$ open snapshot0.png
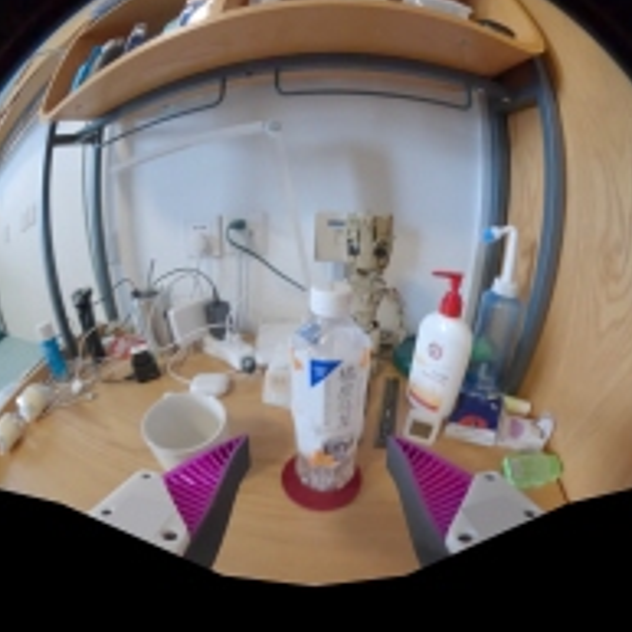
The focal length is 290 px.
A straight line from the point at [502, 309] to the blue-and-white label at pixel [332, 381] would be 29.8 cm long.
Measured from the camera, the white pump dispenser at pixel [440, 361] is 32.0 cm away.
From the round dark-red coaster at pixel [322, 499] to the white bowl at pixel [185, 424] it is 17.2 cm.
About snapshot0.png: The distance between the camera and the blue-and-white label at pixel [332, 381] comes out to 18.9 cm.
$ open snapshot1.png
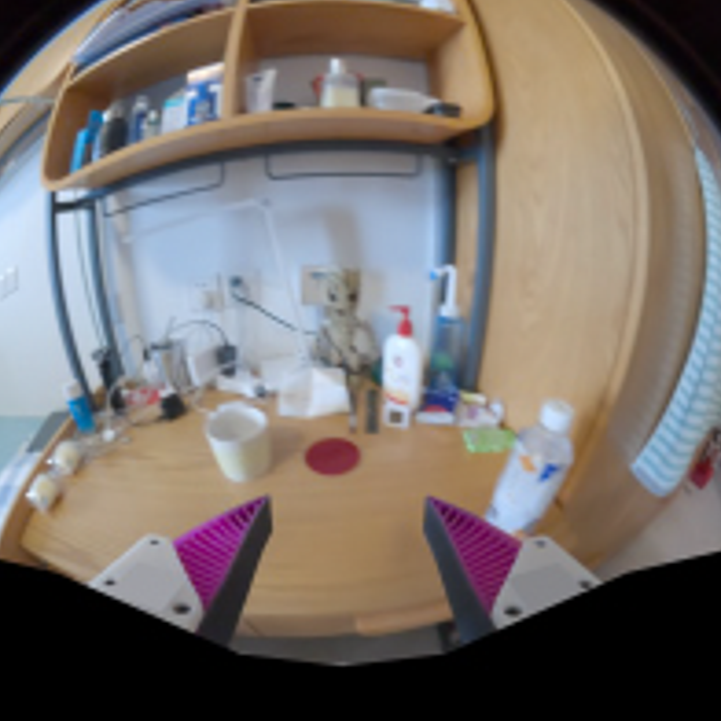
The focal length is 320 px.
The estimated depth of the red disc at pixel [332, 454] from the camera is 49.1 cm.
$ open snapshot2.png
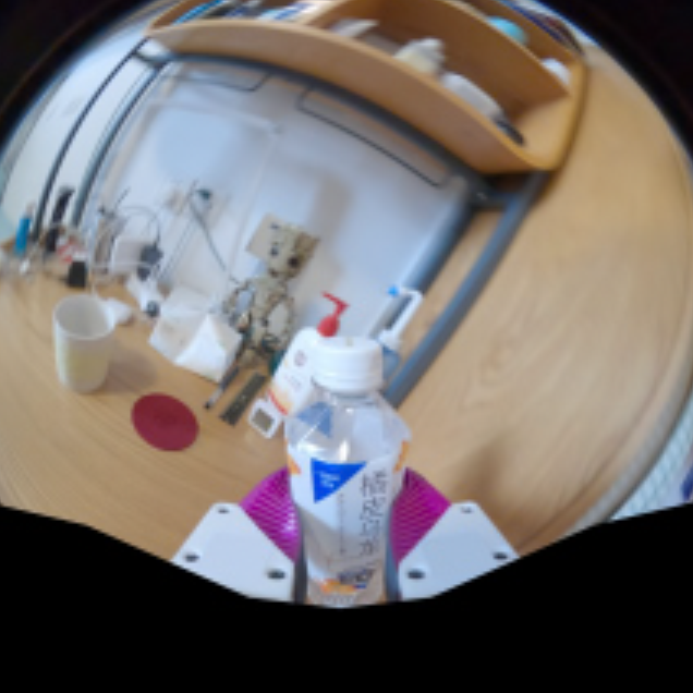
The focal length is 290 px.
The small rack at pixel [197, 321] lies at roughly 37.8 cm from the camera.
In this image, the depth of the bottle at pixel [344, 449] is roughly 9.4 cm.
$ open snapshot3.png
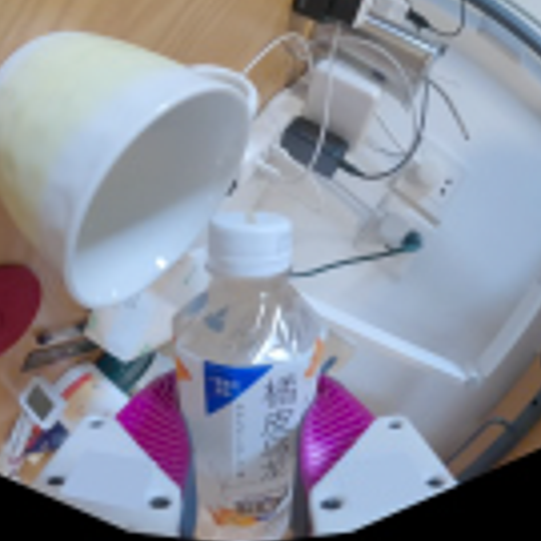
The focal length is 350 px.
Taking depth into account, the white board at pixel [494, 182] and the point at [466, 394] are 31.1 cm apart.
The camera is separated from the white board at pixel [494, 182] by 39.4 cm.
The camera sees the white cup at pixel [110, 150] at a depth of 6.9 cm.
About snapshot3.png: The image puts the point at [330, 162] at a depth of 34.1 cm.
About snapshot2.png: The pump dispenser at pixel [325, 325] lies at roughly 37.5 cm from the camera.
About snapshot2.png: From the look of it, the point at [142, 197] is 44.6 cm from the camera.
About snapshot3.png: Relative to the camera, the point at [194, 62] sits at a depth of 18.7 cm.
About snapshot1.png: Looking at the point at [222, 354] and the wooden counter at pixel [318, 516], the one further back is the point at [222, 354].
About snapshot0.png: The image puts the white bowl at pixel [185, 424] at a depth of 28.3 cm.
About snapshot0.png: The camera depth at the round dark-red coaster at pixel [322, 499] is 24.8 cm.
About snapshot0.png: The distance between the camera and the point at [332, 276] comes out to 52.5 cm.
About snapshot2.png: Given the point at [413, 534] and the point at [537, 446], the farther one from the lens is the point at [537, 446].
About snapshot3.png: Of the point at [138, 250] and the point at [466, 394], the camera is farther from the point at [466, 394].
